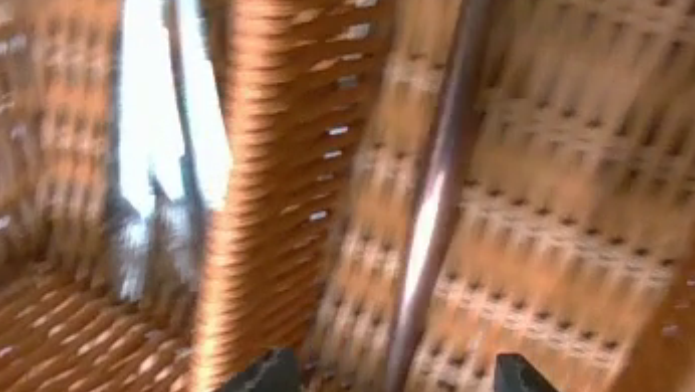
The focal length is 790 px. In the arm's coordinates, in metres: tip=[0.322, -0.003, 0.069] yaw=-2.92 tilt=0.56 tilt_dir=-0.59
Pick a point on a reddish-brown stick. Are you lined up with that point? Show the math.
Reddish-brown stick: at (446, 135)
Spot straight below the gripper: (480, 266)
Error right in the picture ~ -0.008 m
Error up in the picture ~ 0.033 m
Picture right, in the arm's axes = (cos(yaw), sin(yaw)) = (cos(-2.92), sin(-2.92)) = (-0.976, -0.220)
Picture up, in the arm's axes = (-sin(yaw), cos(yaw)) = (0.220, -0.976)
Move = error right * picture right + error up * picture up = -0.008 * (-0.976, -0.220) + 0.033 * (0.220, -0.976) = (0.015, -0.030) m
Goal = tip + move = (0.322, -0.003) + (0.015, -0.030) = (0.337, -0.033) m
Distance to move = sqrt(0.015**2 + (-0.030)**2) = 0.034 m
Lined up (within 0.02 m)? 0.034 >= 0.02, so no
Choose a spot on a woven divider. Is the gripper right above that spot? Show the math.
Woven divider: at (272, 147)
Spot straight below the gripper: (480, 266)
Error right in the picture ~ -0.024 m
Error up in the picture ~ 0.040 m
Picture right, in the arm's axes = (cos(yaw), sin(yaw)) = (cos(-2.92), sin(-2.92)) = (-0.976, -0.220)
Picture up, in the arm's axes = (-sin(yaw), cos(yaw)) = (0.220, -0.976)
Move = error right * picture right + error up * picture up = -0.024 * (-0.976, -0.220) + 0.040 * (0.220, -0.976) = (0.032, -0.034) m
Goal = tip + move = (0.322, -0.003) + (0.032, -0.034) = (0.354, -0.037) m
Distance to move = sqrt(0.032**2 + (-0.034)**2) = 0.047 m
Lined up (within 0.02 m)? 0.047 >= 0.02, so no
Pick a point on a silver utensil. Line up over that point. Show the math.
Silver utensil: at (165, 135)
Spot straight below the gripper: (480, 266)
Error right in the picture ~ -0.083 m
Error up in the picture ~ 0.025 m
Picture right, in the arm's axes = (cos(yaw), sin(yaw)) = (cos(-2.92), sin(-2.92)) = (-0.976, -0.220)
Picture up, in the arm's axes = (-sin(yaw), cos(yaw)) = (0.220, -0.976)
Move = error right * picture right + error up * picture up = -0.083 * (-0.976, -0.220) + 0.025 * (0.220, -0.976) = (0.087, -0.006) m
Goal = tip + move = (0.322, -0.003) + (0.087, -0.006) = (0.409, -0.009) m
Distance to move = sqrt(0.087**2 + (-0.006)**2) = 0.087 m
Lined up before the move (within 0.02 m)? 0.087 >= 0.02, so no
